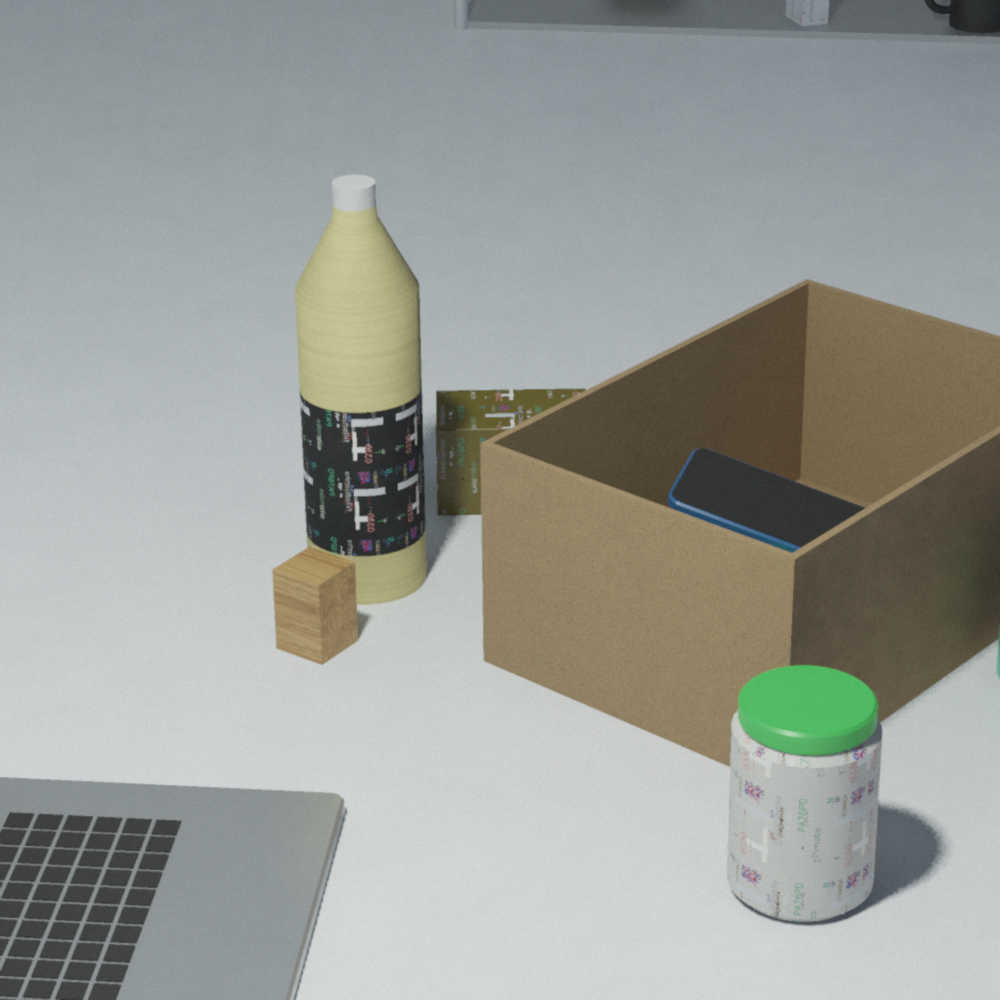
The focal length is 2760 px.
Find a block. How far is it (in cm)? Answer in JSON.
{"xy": [315, 605], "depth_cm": 192.2}
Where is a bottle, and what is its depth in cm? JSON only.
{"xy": [362, 399], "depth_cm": 194.5}
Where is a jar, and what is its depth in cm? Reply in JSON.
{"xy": [804, 793], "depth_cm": 161.5}
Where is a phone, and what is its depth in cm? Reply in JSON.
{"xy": [755, 501], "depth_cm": 194.1}
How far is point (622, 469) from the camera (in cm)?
199.7
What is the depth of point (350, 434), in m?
1.957
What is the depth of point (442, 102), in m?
3.034
